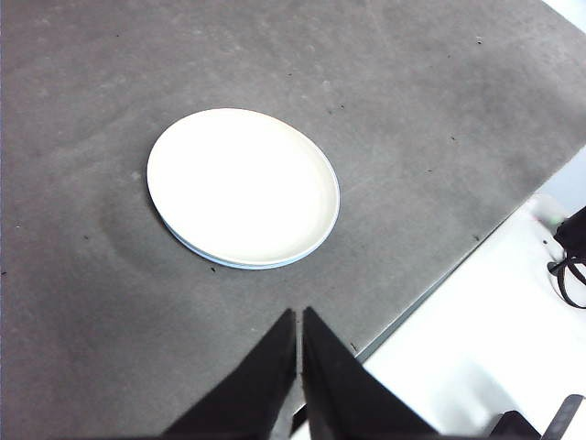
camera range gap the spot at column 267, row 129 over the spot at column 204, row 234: 2.9 in
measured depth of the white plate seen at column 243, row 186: 18.3 in
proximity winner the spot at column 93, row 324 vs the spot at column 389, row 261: The spot at column 93, row 324
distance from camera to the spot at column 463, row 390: 16.2 in
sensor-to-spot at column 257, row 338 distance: 15.5 in
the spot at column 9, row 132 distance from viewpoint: 17.3 in
